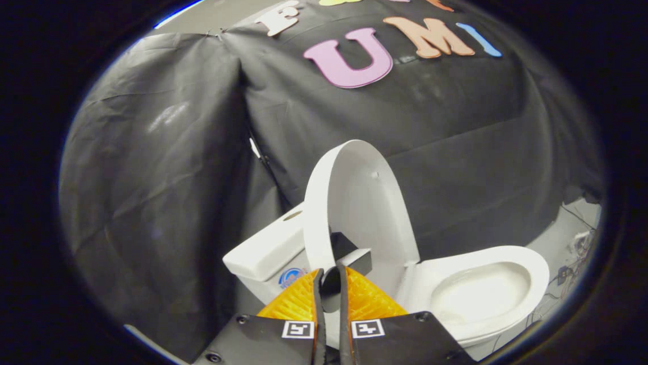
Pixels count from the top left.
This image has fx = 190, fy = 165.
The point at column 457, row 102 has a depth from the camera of 47 centimetres.
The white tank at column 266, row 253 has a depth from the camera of 22 centimetres.
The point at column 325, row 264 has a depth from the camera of 13 centimetres.
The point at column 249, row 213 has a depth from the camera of 57 centimetres.
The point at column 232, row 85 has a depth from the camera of 57 centimetres.
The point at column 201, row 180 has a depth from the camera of 43 centimetres.
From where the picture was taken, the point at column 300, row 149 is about 67 centimetres away.
